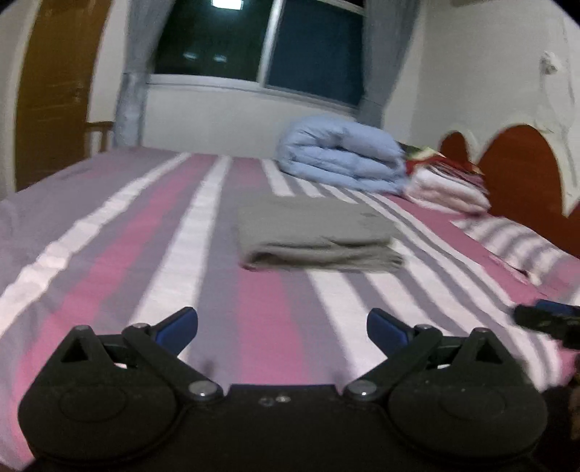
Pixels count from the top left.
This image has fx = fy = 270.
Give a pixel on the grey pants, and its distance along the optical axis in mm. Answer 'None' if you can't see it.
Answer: (315, 232), 394 mm
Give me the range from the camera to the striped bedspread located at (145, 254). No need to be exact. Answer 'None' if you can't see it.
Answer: Roughly 337 mm.
